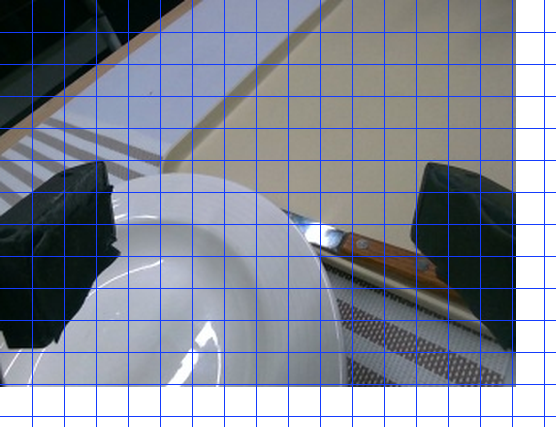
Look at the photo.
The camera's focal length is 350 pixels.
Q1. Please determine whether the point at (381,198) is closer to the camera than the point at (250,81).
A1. yes

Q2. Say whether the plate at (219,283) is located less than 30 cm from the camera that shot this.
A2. yes

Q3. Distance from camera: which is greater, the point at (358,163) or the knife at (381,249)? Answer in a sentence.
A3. That would be the point at (358,163).

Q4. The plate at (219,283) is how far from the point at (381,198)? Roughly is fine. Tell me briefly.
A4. Close to 10 cm.

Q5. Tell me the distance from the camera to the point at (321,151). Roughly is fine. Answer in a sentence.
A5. The depth is 24 cm.

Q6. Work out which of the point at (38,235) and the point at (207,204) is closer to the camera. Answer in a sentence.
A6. That's the point at (38,235).

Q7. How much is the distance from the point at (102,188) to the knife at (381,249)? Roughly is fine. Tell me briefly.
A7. roughly 13 cm

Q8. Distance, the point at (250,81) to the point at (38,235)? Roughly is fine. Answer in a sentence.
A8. I get 28 cm.

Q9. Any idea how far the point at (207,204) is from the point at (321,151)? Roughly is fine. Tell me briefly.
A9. Just about 9 cm.

